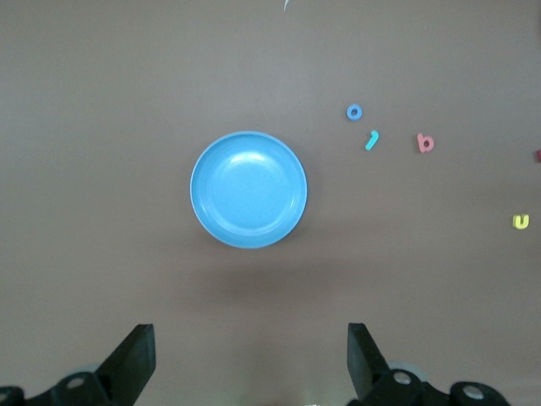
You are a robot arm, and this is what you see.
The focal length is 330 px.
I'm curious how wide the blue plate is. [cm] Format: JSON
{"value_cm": 19.9}
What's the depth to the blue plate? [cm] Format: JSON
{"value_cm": 57.4}
